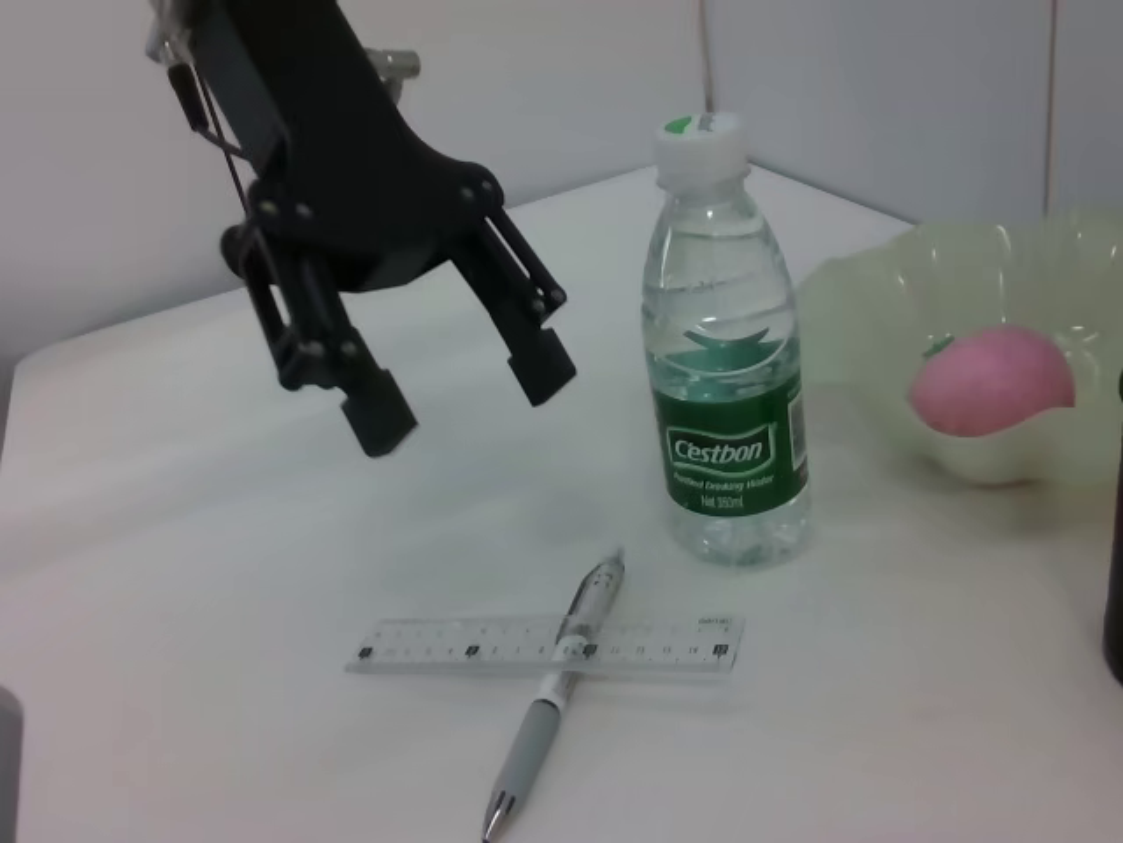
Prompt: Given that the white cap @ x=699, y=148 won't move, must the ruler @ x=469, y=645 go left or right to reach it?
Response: Right

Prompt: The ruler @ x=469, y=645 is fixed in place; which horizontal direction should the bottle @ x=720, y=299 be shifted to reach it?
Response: Left

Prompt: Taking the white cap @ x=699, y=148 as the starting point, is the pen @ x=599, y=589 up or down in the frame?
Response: Down

